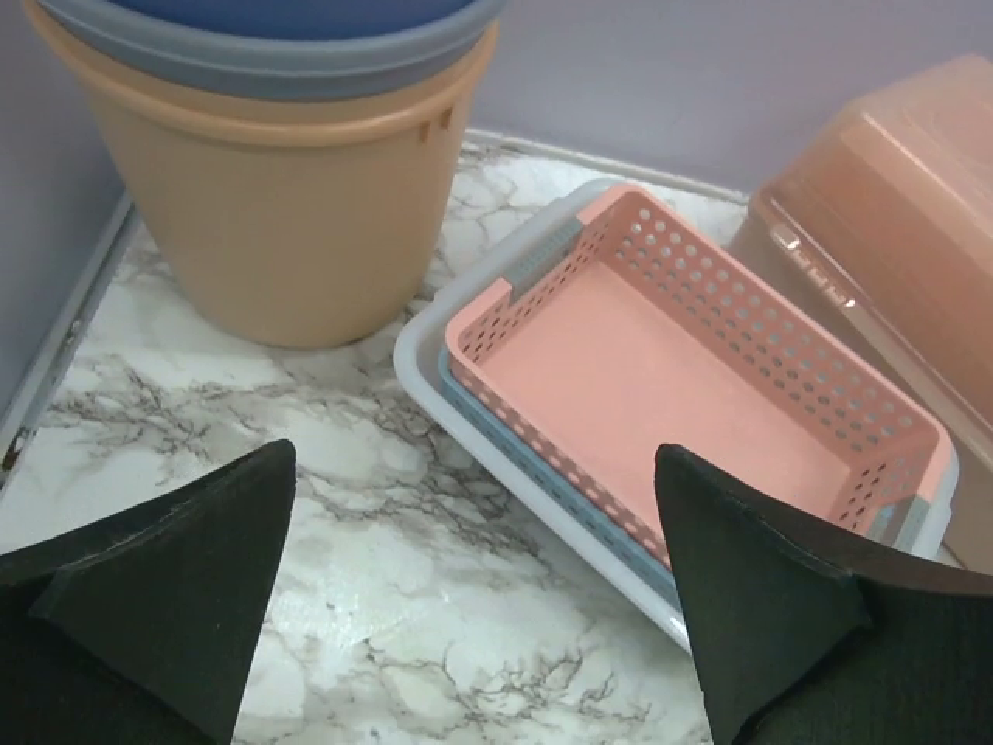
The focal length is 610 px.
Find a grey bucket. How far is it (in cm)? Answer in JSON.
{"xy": [219, 62], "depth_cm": 24.2}
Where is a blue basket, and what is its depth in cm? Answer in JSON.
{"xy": [512, 446], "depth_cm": 38.3}
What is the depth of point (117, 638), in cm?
8.0
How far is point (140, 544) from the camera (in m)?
0.086
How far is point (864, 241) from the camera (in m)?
0.454
